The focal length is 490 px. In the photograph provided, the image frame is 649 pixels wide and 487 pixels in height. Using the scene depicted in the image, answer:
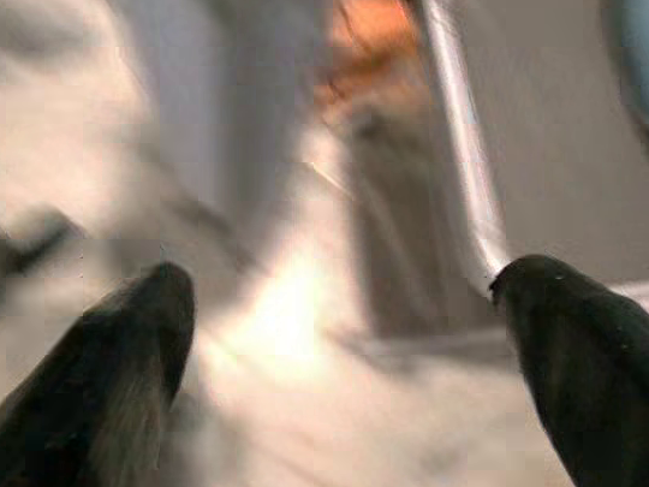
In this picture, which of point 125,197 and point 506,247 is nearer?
point 506,247

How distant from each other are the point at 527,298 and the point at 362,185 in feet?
2.666

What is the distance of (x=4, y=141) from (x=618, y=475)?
992 millimetres

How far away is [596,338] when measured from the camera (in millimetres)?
71

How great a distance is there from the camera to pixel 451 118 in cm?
45.8

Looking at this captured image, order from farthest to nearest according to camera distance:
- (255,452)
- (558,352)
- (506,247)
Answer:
(255,452) > (506,247) > (558,352)

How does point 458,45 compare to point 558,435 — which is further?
point 458,45

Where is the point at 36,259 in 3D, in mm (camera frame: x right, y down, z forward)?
(-494, 27, 807)

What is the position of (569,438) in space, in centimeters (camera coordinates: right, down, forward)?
(4.0, 3.2, 7.8)

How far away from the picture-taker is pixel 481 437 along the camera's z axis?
844 mm

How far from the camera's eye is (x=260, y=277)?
0.832 m

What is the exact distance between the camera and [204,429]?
0.759 metres

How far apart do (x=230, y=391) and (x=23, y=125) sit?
59.1 cm

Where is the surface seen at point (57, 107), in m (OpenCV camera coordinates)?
(-0.480, -0.243, 0.850)

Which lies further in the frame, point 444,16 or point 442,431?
point 442,431

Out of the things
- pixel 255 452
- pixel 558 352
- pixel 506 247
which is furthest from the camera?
pixel 255 452

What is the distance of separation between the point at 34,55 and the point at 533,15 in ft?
2.727

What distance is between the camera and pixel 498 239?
433mm

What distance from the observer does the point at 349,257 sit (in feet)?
2.819

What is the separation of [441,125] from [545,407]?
0.408m

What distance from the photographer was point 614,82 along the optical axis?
486mm

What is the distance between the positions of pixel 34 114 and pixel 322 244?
0.563 m

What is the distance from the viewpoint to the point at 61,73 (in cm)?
86.3
